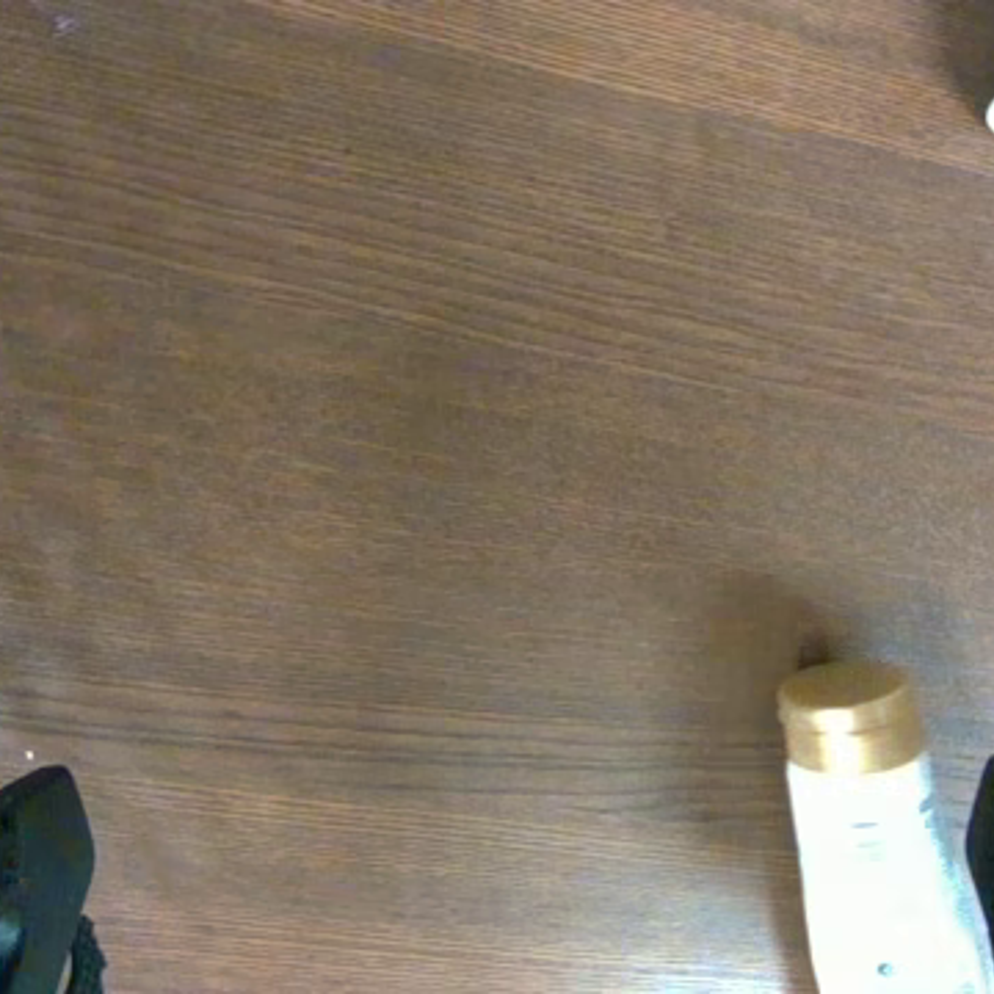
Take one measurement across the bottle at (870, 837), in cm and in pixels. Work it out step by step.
Real size: about 5.6 cm
Endpoints: (799, 853), (939, 822)
Size in the image = sqrt((939 - 799)^2 + (853 - 822)^2) = 143 px
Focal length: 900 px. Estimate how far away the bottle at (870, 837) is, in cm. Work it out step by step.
Depth = focal length * real size / size in the image = 900 * 5.6 / 143 = 35.2 cm
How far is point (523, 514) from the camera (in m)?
0.337
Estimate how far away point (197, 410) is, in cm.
31.7
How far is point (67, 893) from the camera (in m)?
0.092
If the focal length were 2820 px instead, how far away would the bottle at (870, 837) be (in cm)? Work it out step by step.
Depth = focal length * real size / size in the image = 2820 * 5.6 / 143 = 110.4 cm
